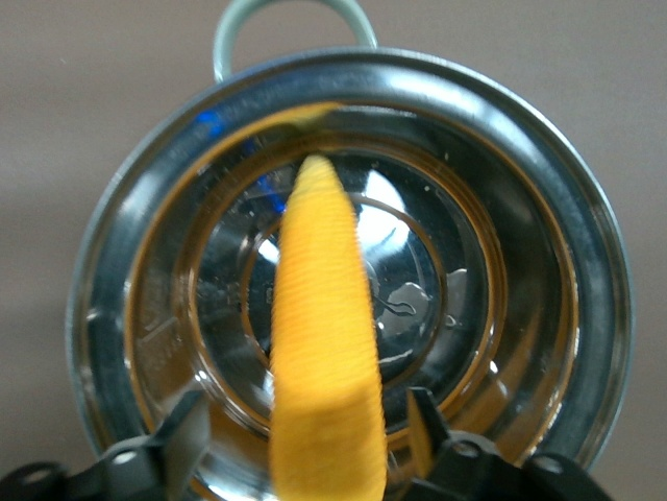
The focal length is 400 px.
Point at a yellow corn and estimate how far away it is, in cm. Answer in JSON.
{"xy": [327, 444], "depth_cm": 16.1}
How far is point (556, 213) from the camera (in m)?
0.17
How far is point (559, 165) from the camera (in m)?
0.16
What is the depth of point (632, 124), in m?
0.30
